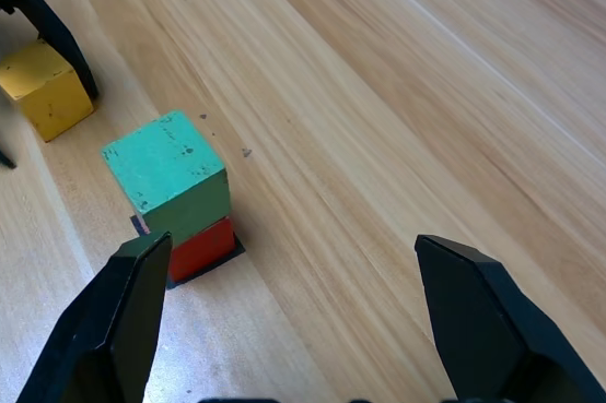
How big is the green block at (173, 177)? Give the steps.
Real size ~ 5.4 cm
Edge pixels: (142, 126), (204, 228)
Apparent size = sqrt((204 - 142)**2 + (228 - 126)**2) = 119 px
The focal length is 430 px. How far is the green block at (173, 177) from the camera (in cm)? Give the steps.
Depth = focal length * real size / apparent size = 430 * 5.4 / 119 = 19.5 cm
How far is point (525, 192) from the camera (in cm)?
26.2
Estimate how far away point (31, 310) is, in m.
0.233
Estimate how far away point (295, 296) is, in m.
0.235
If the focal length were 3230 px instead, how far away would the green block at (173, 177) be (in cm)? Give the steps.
Depth = focal length * real size / apparent size = 3230 * 5.4 / 119 = 146.6 cm
